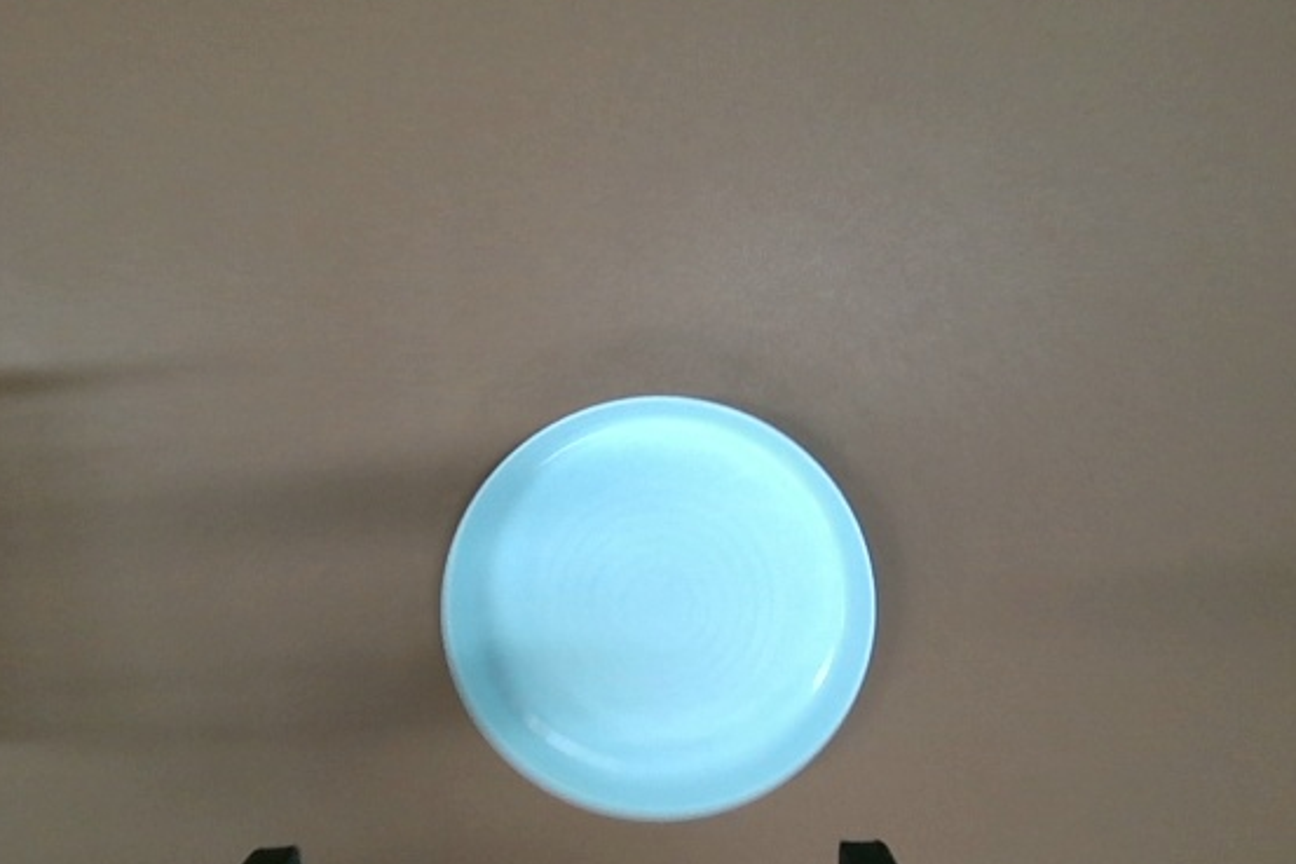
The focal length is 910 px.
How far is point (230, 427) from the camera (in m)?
0.40
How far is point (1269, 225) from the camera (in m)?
0.37
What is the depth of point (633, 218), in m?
0.38
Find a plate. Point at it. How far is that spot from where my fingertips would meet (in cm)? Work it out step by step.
Where the fingertips would meet: pixel (572, 860), depth: about 16.4 cm
Plate: pixel (659, 584), depth: about 39.8 cm
Forward = object depth - fingertip depth = 39.8 - 16.4 = 23.4 cm
Right of the fingertips: about 2.3 cm
Down from the fingertips: about -3.6 cm
Total distance = sqrt(forward^2 + right^2 + down^2) = sqrt(23.4^2 + 2.3^2 + (-3.6)^2) = 23.8 cm
